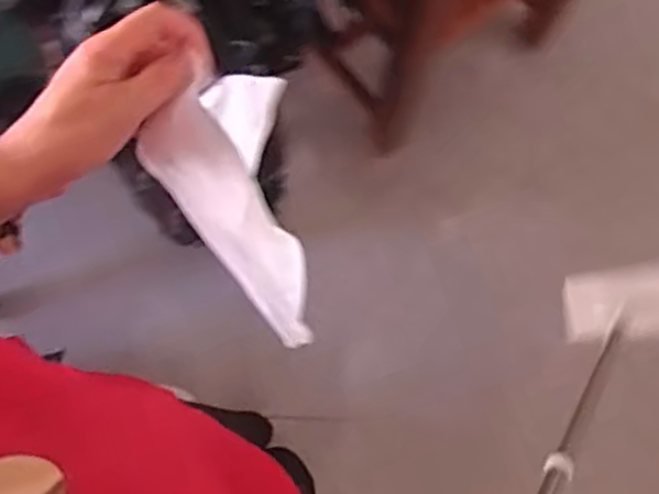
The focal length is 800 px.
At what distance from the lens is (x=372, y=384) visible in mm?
1449

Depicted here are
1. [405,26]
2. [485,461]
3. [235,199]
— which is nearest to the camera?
[235,199]

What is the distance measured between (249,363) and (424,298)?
1.132ft

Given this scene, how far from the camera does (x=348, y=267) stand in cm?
150.1

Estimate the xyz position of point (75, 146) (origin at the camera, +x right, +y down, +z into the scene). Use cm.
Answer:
(-13.0, -5.1, 40.7)

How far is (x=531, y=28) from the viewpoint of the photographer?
1.60 metres

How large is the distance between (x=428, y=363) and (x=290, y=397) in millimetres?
260

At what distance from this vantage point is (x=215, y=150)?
474mm

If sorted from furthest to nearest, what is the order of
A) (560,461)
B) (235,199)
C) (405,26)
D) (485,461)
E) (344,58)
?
1. (344,58)
2. (485,461)
3. (405,26)
4. (560,461)
5. (235,199)

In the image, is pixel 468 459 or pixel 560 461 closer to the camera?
pixel 560 461

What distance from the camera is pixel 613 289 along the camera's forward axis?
1.07m

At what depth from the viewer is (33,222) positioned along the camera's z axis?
129.4 centimetres

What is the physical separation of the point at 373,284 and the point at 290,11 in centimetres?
50.9

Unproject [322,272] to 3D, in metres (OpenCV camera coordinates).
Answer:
(-0.013, 0.048, 1.507)

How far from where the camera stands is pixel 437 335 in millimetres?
1437

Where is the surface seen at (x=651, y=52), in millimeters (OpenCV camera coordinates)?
(662, -400, 1654)

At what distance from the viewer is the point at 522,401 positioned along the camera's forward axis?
1.36 meters

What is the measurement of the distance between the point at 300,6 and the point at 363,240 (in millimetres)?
445

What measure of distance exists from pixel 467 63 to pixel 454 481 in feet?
2.56

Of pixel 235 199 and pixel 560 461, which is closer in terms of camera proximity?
pixel 235 199

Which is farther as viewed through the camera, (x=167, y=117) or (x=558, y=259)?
(x=558, y=259)

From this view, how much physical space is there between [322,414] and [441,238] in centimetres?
38.9

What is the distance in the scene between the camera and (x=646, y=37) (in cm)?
166.6
